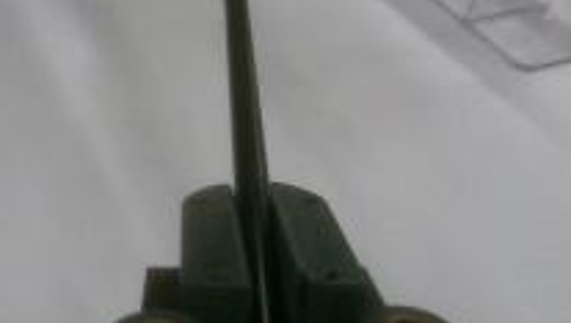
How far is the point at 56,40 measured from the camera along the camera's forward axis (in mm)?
258

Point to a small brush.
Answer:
(241, 59)

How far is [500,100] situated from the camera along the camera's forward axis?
284 millimetres

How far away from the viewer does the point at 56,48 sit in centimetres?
25.4

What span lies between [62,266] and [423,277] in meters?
0.12

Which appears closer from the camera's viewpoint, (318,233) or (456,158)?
(318,233)

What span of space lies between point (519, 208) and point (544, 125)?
56 millimetres

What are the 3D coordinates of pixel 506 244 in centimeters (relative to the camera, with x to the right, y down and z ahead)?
(7.6, 3.0, 22.3)

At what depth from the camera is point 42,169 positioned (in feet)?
0.67

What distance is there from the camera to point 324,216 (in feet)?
0.30

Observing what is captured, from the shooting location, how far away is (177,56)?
265mm

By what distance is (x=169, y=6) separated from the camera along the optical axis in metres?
0.29

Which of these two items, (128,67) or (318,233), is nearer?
(318,233)

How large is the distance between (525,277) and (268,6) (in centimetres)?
17.3

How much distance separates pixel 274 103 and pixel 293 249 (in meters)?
0.18

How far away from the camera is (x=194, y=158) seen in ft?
0.73

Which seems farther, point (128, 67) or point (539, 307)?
point (128, 67)

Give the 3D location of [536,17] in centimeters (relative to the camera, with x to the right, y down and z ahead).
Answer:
(10.9, -6.3, 28.8)
